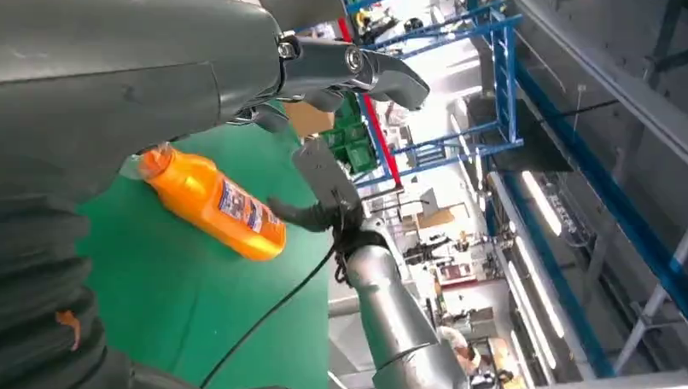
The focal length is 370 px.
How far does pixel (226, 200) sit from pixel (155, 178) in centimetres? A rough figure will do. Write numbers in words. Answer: Nine centimetres
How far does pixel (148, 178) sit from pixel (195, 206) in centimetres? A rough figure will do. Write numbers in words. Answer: Six centimetres
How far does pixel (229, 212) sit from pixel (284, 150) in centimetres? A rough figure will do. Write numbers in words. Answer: Fifty-one centimetres
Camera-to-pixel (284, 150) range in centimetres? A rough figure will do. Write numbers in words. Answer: Ninety-five centimetres
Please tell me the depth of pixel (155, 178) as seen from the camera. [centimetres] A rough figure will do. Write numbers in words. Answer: Forty centimetres
